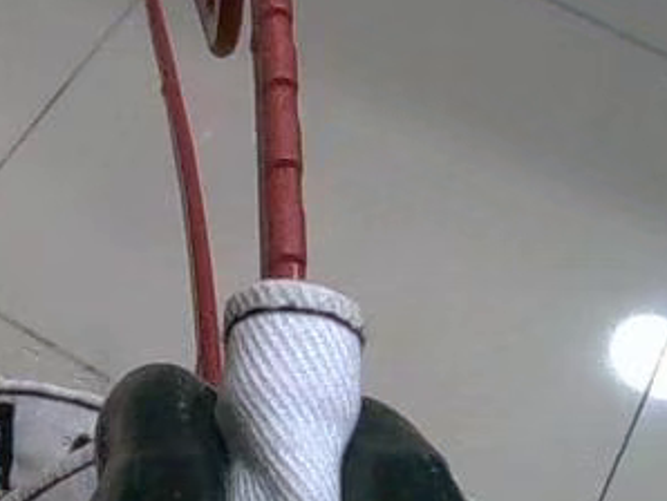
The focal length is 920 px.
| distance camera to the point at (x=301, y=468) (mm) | 73 |
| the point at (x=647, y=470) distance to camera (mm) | 758 |
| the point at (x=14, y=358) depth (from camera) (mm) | 700 |
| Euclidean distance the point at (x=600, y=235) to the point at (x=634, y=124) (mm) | 126 |
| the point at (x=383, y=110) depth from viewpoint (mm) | 868 |
